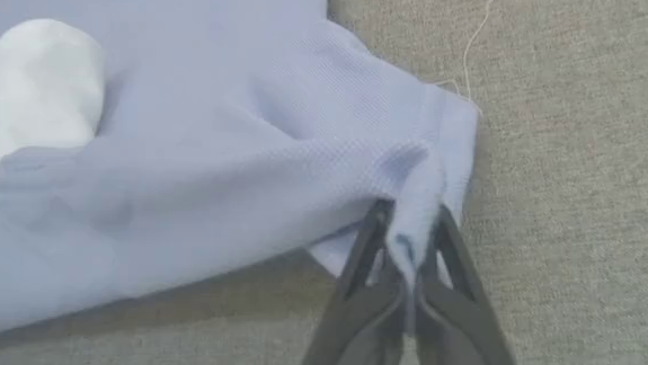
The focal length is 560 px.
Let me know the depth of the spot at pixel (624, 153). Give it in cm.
16.3 centimeters
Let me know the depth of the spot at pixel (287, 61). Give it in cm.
21.3 centimeters
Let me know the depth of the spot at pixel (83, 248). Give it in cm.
21.6 centimeters
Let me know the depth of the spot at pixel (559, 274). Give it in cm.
15.9 centimeters
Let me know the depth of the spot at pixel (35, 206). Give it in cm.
22.7 centimeters
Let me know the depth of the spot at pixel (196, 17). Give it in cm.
27.2 centimeters
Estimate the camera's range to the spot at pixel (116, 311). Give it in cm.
22.1 centimeters
